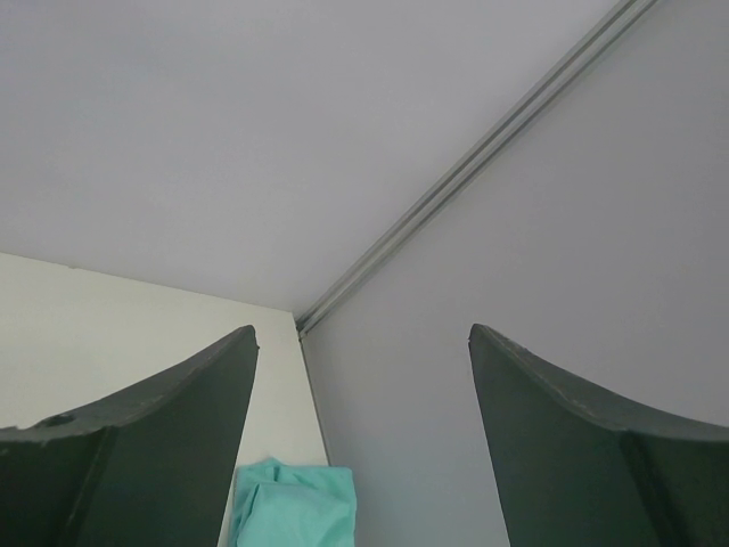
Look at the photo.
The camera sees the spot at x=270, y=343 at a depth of 83.8 centimeters.
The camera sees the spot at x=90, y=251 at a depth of 64.7 centimeters.
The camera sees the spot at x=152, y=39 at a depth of 46.1 centimeters.
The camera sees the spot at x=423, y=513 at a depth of 65.4 centimeters.
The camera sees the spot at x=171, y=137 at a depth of 55.0 centimeters.
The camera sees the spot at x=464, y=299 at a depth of 69.9 centimeters.
